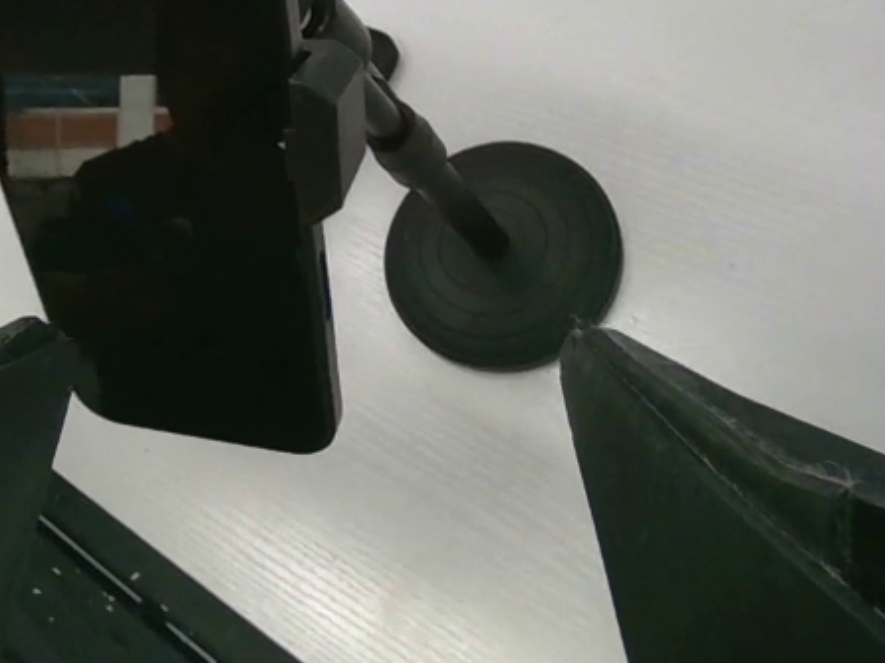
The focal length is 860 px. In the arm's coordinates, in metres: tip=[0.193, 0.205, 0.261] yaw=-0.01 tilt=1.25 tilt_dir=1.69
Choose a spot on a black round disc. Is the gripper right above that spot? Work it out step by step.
Black round disc: pixel (491, 312)
Where the gripper would land: (536, 466)
Gap right in the picture: about -0.015 m
Gap up in the picture: about 0.069 m
Picture right, in the arm's axes = (cos(yaw), sin(yaw)) = (cos(-0.01), sin(-0.01)) = (1.000, -0.010)
Picture up, in the arm's axes = (-sin(yaw), cos(yaw)) = (0.010, 1.000)
Move = gap right * picture right + gap up * picture up = -0.015 * (1.000, -0.010) + 0.069 * (0.010, 1.000) = (-0.014, 0.069) m
New position = tip + move = (0.193, 0.205) + (-0.014, 0.069) = (0.179, 0.274) m
Length of the move = sqrt((-0.014)^2 + 0.069^2) = 0.070 m
Lined up (within 0.02 m)? 0.070 >= 0.02, so no
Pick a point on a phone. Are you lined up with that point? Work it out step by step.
Phone: pixel (139, 54)
Where the gripper would land: (536, 466)
Gap right in the picture: about -0.027 m
Gap up in the picture: about 0.050 m
Picture right, in the arm's axes = (cos(yaw), sin(yaw)) = (cos(-0.01), sin(-0.01)) = (1.000, -0.010)
Picture up, in the arm's axes = (-sin(yaw), cos(yaw)) = (0.010, 1.000)
Move = gap right * picture right + gap up * picture up = -0.027 * (1.000, -0.010) + 0.050 * (0.010, 1.000) = (-0.026, 0.050) m
New position = tip + move = (0.193, 0.205) + (-0.026, 0.050) = (0.167, 0.255) m
Length of the move = sqrt((-0.026)^2 + 0.050^2) = 0.056 m
Lined up (within 0.02 m)? 0.056 >= 0.02, so no
